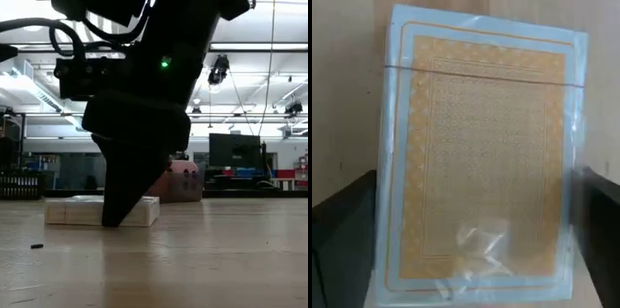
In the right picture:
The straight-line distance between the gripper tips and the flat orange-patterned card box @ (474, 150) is 3.1 cm.
